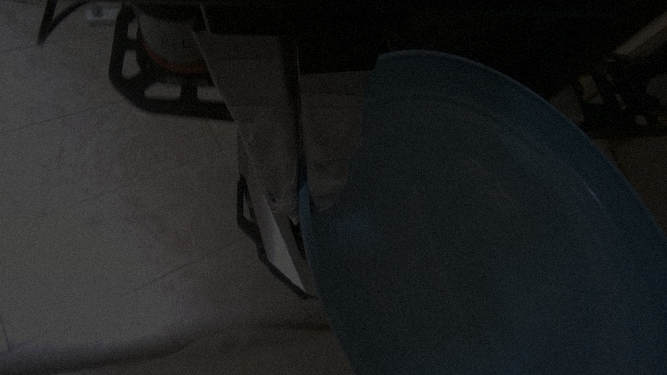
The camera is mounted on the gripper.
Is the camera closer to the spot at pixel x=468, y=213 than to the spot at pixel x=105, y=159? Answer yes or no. yes
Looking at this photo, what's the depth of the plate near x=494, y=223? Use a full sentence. In camera coordinates, the plate near x=494, y=223 has a depth of 19.0 centimetres.
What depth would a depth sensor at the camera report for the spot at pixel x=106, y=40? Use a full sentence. Seen from the camera, the spot at pixel x=106, y=40 lies at a depth of 131.6 centimetres.
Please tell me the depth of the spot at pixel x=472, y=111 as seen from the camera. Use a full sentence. The camera is separated from the spot at pixel x=472, y=111 by 19.7 centimetres.
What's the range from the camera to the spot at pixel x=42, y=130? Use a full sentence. From where the picture was taken, the spot at pixel x=42, y=130 is about 112.1 centimetres away.
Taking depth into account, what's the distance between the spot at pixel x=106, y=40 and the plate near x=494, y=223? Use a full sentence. The 3D distance between the spot at pixel x=106, y=40 and the plate near x=494, y=223 comes to 161.3 centimetres.
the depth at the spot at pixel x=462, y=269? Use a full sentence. Relative to the camera, the spot at pixel x=462, y=269 sits at a depth of 17.6 centimetres.
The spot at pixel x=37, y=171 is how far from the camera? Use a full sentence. The spot at pixel x=37, y=171 appears at a camera distance of 105.9 centimetres.
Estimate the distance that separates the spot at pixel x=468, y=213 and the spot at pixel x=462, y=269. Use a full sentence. The straight-line distance between the spot at pixel x=468, y=213 and the spot at pixel x=462, y=269 is 3.3 centimetres.
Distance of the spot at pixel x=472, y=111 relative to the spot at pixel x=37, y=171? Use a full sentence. In the real scene, the spot at pixel x=37, y=171 and the spot at pixel x=472, y=111 are separated by 133.5 centimetres, point to point.
